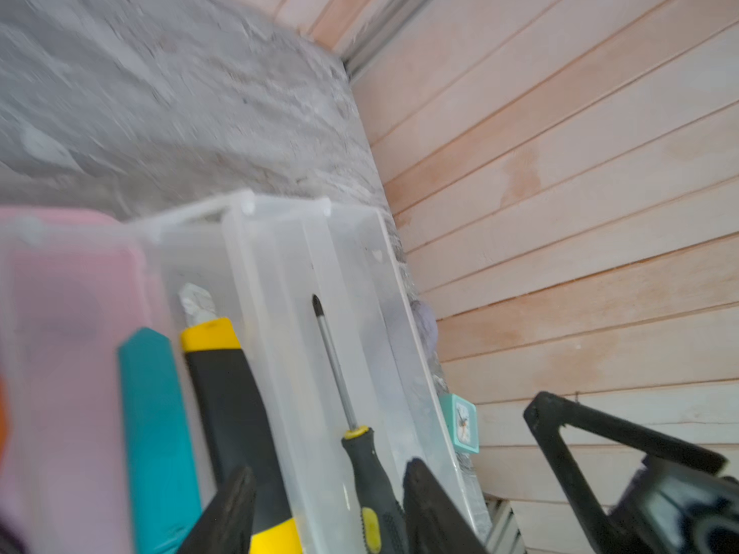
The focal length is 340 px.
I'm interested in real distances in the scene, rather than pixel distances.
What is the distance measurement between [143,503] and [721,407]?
56.5 cm

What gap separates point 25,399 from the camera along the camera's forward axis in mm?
163

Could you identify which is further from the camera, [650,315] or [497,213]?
[497,213]

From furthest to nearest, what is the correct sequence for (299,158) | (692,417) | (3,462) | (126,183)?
(692,417) → (299,158) → (126,183) → (3,462)

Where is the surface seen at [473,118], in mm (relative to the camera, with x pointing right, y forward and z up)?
(150, 533, 218)

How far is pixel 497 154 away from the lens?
1.710 feet

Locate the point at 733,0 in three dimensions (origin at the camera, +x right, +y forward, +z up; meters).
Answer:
(0.354, 0.391, 0.254)

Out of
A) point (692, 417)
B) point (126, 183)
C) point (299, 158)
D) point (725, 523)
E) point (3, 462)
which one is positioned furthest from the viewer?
point (692, 417)

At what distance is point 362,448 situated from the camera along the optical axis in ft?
0.599

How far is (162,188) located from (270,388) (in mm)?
208

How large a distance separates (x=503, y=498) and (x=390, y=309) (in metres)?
0.485

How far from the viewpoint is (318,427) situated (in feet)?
0.584

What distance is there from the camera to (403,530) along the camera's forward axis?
171 millimetres

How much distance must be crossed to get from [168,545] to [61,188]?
219 millimetres

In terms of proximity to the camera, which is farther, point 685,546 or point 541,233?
point 541,233

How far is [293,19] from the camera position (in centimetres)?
50.4

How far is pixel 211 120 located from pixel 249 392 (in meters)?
0.267

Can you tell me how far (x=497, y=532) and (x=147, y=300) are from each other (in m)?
0.563

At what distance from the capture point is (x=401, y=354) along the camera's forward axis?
0.245m

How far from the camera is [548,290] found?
0.503 m

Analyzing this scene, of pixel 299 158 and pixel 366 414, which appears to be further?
pixel 299 158

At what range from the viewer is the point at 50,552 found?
0.505ft

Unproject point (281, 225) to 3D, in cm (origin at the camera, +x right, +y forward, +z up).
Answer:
(-5.5, 20.4, 2.9)
